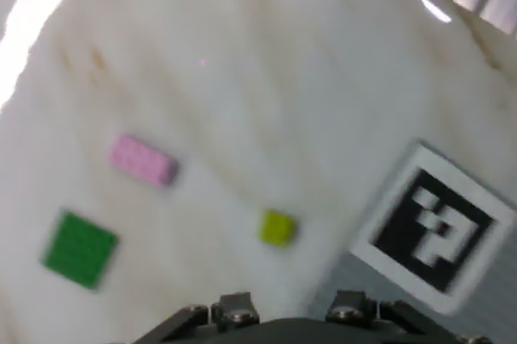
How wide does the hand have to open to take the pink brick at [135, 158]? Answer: 1.8 centimetres
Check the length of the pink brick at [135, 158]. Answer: 3.5 centimetres
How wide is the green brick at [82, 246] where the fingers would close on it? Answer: 3.2 centimetres
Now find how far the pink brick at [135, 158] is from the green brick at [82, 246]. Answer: 5.8 centimetres
